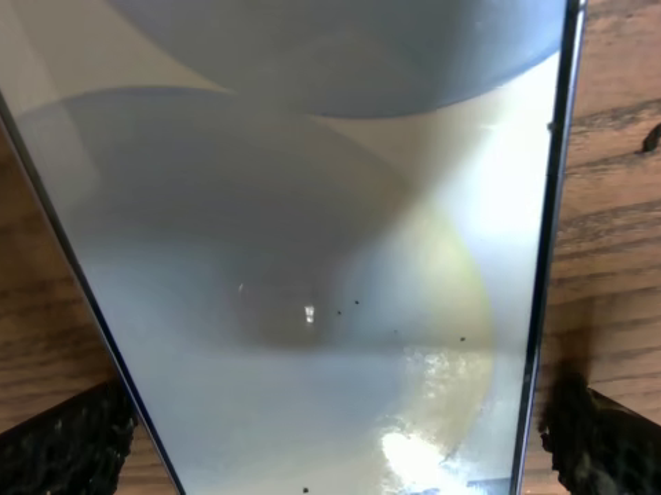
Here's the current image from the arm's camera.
How much left-right adjustment before the fingers are lined up with the phone seen at (307, 248)?
Answer: left by 0.005 m
What is the depth value of the phone seen at (307, 248)?
A) 0.069 m B) 0.126 m C) 0.020 m D) 0.037 m
Answer: A
Seen from my wrist camera, is the phone seen at (307, 248) above or below my line, and how far?
A) down by 0.042 m B) up by 0.042 m
Answer: B
